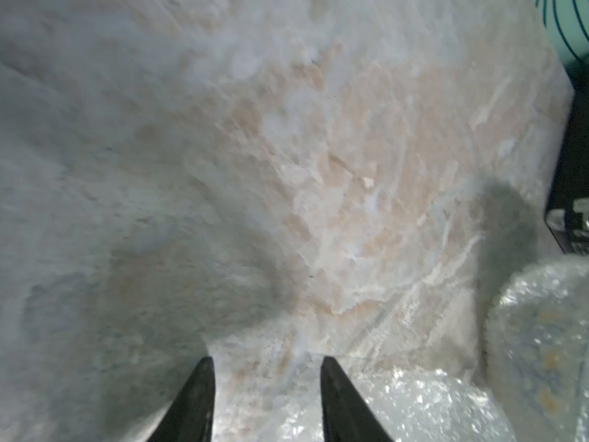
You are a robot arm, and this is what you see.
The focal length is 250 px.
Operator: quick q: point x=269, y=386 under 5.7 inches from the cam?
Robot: yes
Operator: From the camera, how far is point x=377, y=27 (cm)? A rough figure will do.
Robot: 14 centimeters
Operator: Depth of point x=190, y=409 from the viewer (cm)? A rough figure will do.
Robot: 7 centimeters
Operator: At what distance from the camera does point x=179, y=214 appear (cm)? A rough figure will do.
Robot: 9 centimeters
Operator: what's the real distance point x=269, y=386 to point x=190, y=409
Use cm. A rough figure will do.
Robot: 5 centimeters
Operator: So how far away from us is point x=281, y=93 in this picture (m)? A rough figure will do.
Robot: 0.11 meters
